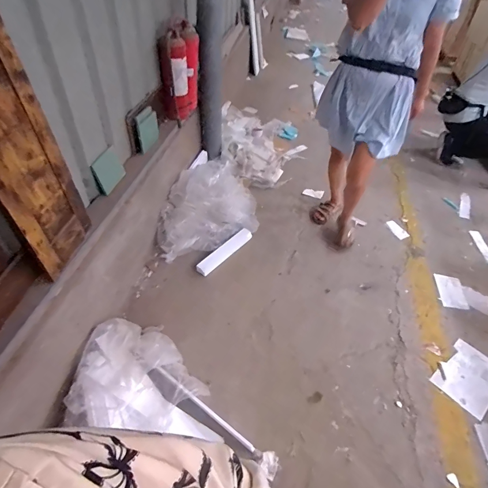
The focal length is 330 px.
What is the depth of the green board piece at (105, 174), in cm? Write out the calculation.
Edges: (111, 147), (105, 195)
True size: about 21.2 cm
Size in pixels = sqrt((111 - 105)^2 + (195 - 147)^2) = 48 px
Distance from the camera = focal length * true size / size in pixels = 330 * 21.2 / 48 = 145.8 cm
